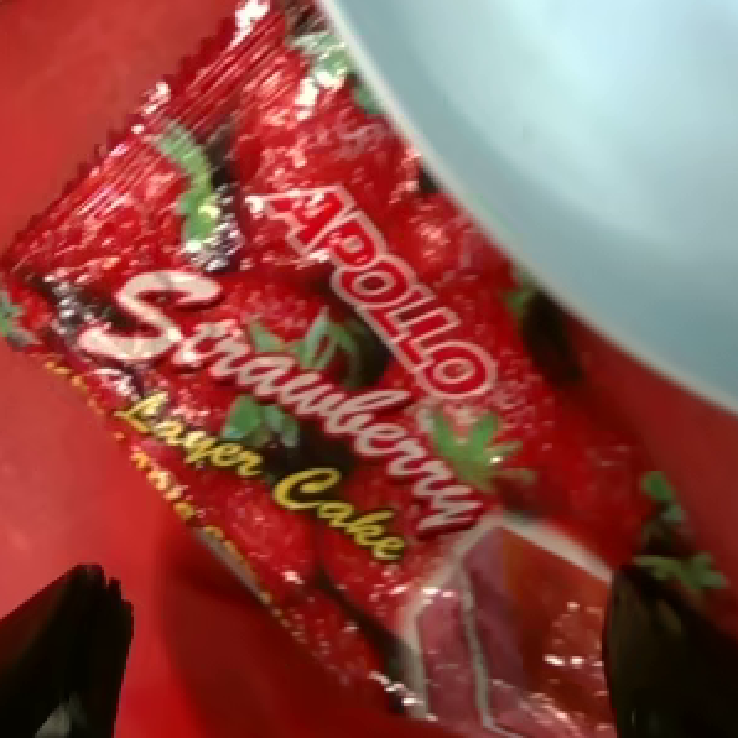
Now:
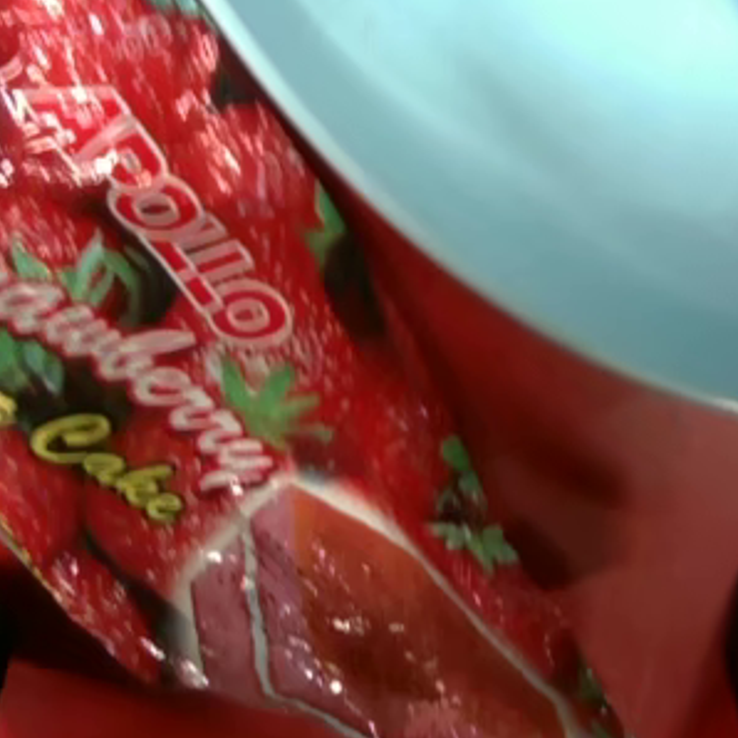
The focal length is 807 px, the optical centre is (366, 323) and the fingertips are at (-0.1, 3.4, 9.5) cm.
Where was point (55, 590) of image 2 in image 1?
[293, 627]
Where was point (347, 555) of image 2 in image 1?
[555, 592]
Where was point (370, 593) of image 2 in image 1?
[578, 629]
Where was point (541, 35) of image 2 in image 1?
[687, 120]
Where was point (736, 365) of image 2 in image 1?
out of view
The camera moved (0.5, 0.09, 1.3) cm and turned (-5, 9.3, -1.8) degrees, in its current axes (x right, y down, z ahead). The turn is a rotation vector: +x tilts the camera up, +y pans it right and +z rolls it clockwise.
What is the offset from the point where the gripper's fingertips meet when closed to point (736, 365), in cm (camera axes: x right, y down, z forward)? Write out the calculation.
Match in image 1: out of view, so can't triangulate
Depth by eye: about 9.1 cm
Right of the camera = (x - centre x) * depth / focal length = (736 - 366) * 9.1 / 807 = 4.2 cm
Down from the camera = (y - centre y) * depth / focal length = (365 - 323) * 9.1 / 807 = 0.5 cm
Offset = (right, down, depth) - fingertips = (4.2, 0.5, 9.1) - (-0.1, 3.4, 9.5) = (4.3, -2.9, -0.4) cm
Is that point where the fingertips would close? no
